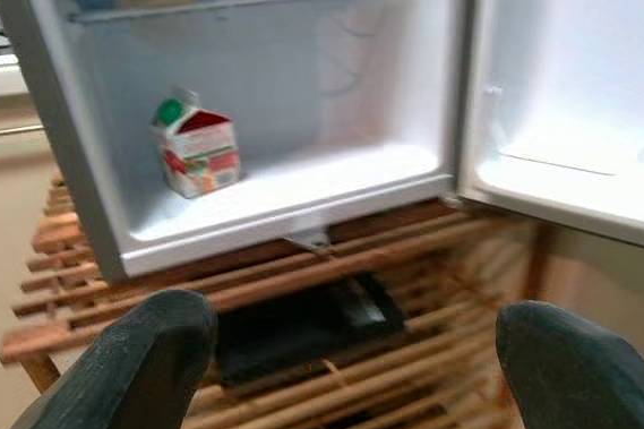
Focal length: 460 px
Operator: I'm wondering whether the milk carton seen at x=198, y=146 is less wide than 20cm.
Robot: yes
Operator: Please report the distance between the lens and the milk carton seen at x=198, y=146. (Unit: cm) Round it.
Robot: 48cm from the camera.
